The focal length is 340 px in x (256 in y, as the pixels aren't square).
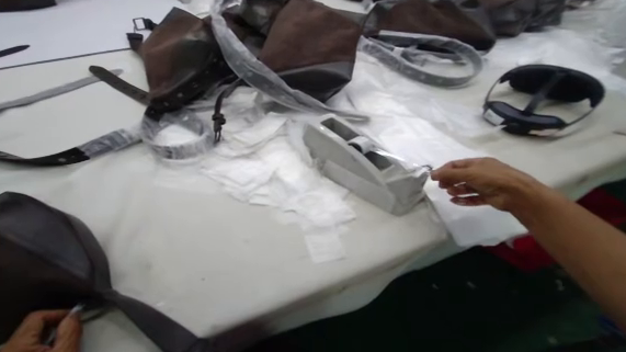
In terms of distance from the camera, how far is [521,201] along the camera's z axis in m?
0.39

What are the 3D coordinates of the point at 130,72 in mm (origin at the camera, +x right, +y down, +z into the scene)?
(-467, -347, 791)

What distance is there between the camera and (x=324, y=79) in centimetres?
63.7

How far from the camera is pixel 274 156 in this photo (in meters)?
0.61

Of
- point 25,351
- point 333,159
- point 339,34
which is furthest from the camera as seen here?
point 339,34

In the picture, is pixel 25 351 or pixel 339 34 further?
pixel 339 34

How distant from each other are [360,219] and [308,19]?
53.6cm

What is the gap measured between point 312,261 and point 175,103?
465mm

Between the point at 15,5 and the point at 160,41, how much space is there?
0.85 m

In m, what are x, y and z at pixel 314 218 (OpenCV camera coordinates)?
(0.000, 0.082, 0.523)

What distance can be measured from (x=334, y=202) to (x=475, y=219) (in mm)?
205

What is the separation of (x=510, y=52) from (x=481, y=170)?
821mm

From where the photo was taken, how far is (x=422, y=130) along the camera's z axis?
2.276ft

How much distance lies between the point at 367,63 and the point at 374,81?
114 millimetres

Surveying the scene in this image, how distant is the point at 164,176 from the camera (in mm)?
562

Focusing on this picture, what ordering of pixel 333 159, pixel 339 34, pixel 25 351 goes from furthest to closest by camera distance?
pixel 339 34
pixel 333 159
pixel 25 351

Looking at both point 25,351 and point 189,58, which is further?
point 189,58

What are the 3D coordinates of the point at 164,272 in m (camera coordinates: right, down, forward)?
(-0.195, 0.165, 0.450)

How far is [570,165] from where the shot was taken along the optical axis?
67.6 centimetres

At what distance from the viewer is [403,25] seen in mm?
904

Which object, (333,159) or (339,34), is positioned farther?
(339,34)

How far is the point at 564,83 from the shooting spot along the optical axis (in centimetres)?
74.9

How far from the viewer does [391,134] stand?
26.42 inches
